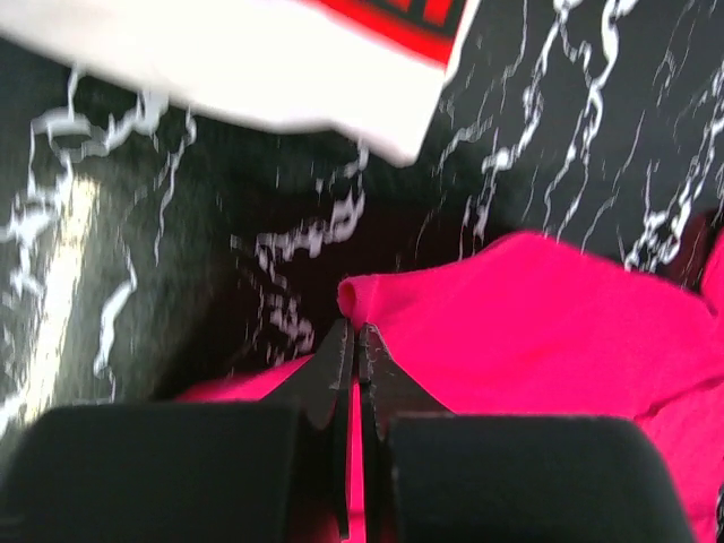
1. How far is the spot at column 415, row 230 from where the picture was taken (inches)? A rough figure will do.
Somewhere near 10 in.
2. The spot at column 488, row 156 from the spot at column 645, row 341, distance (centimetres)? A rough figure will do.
approx 23 cm
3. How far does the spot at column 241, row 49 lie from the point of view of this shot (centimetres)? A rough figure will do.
Looks like 18 cm.
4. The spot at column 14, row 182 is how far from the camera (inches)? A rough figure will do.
Roughly 7 in from the viewpoint.
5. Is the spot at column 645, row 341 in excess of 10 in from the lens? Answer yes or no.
Yes
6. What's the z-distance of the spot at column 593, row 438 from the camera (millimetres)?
32 mm from the camera.
